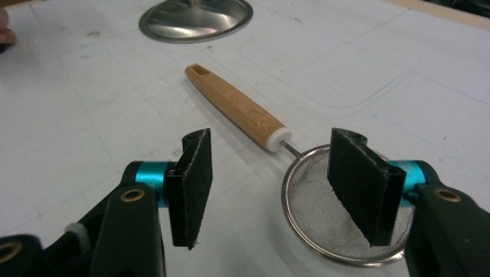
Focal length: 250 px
[request] Sweeping your gaze up the frame from its lower edge, which would you notice first, the strainer or the handle?
1) the handle 2) the strainer
[reply] 2) the strainer
[request] If a pan meant to centre the strainer went the right way but far too far, which edge of the view would the strainer drift toward, right or left?
1) left 2) right
[reply] 1) left
[request] Should someone behind the camera, looking the same way, grab the strainer with their right or left hand to avoid reaching across their body?
1) left 2) right
[reply] 2) right
